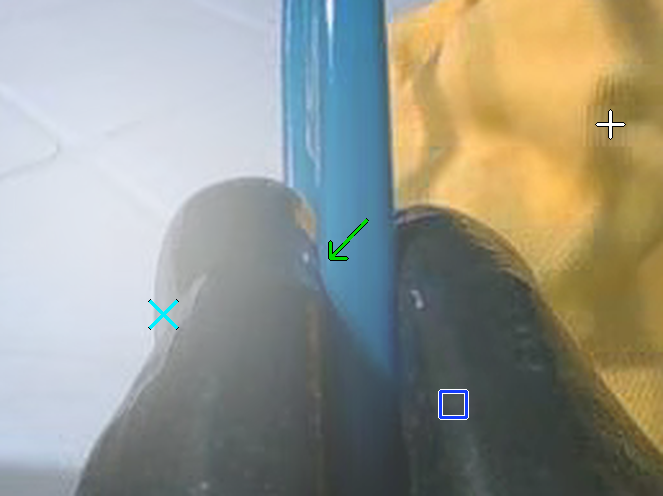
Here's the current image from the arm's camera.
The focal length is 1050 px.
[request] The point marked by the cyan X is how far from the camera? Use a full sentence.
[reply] Looking through the camera, the point marked by the cyan X is about 87 mm away.
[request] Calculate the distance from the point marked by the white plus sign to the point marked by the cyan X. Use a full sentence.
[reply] The vector from the point marked by the white plus sign to the point marked by the cyan X has a length of 114 mm.
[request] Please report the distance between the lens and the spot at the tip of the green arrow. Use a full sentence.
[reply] Looking through the camera, the spot at the tip of the green arrow is about 80 mm away.
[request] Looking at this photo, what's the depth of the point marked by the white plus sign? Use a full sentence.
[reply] From the lens, the point marked by the white plus sign is about 179 mm away.
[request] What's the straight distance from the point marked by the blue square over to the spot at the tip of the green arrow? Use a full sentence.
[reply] The distance separating the point marked by the blue square and the spot at the tip of the green arrow is roughly 18 mm.
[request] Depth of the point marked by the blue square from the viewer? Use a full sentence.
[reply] The distance from the camera to the point marked by the blue square is 67 mm.
